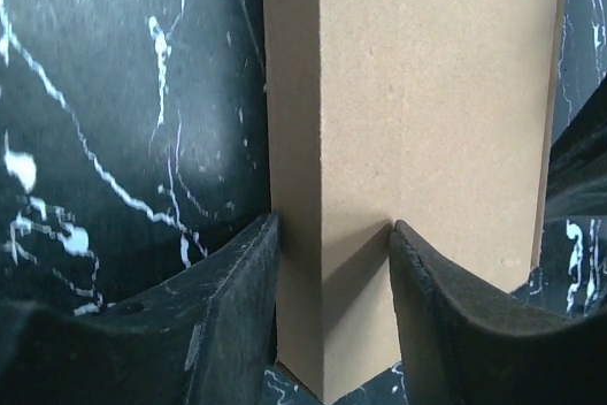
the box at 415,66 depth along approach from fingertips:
0.035 meters
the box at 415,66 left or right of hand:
right
